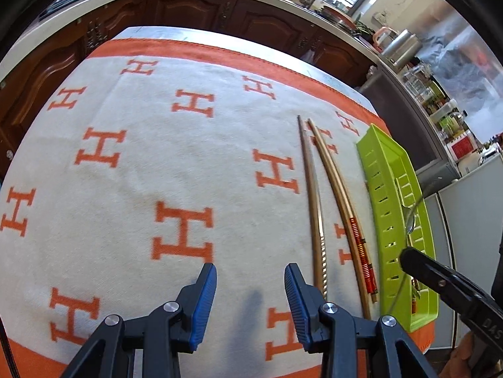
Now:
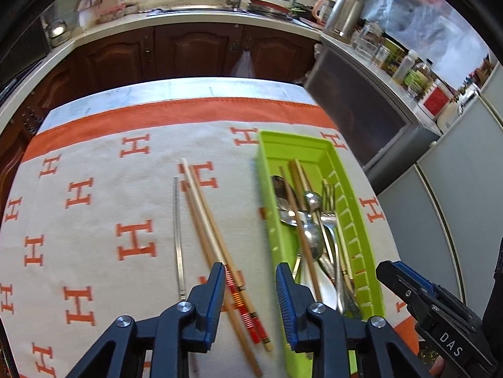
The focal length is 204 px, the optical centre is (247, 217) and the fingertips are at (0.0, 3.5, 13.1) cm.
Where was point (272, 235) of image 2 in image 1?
[378, 206]
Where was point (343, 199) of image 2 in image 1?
[411, 197]
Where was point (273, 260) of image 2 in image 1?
[377, 225]
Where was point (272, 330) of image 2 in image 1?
[376, 283]
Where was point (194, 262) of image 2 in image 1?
[330, 209]
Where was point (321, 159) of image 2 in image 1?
[394, 162]
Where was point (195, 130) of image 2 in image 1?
[310, 100]
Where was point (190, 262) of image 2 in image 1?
[326, 208]
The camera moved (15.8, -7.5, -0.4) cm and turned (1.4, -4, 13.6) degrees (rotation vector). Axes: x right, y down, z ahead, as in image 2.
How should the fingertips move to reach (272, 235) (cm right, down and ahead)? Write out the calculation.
Match in image 1: (378, 206)
Lens distortion: too large to triangulate
Depth ~ 22.0 cm
Right of the camera = (x - centre x) * depth / focal length = (272 - 247) * 22.0 / 204 = 2.7 cm
Down from the camera = (y - centre y) * depth / focal length = (235 - 217) * 22.0 / 204 = 1.9 cm
Offset = (right, down, depth) - fingertips = (2.7, 1.9, 22.0) - (0.0, 3.5, 13.1) = (2.7, -1.6, 8.9) cm
Would closing now pinch that exact spot? no
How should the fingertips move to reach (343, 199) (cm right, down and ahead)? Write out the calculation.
Match in image 1: (411, 197)
Lens distortion: too large to triangulate
Depth ~ 25.2 cm
Right of the camera ~ 12.9 cm
Down from the camera ~ -2.5 cm
Offset = (right, down, depth) - fingertips = (12.9, -2.5, 25.2) - (0.0, 3.5, 13.1) = (12.9, -6.0, 12.1) cm
Would closing now pinch that exact spot? no
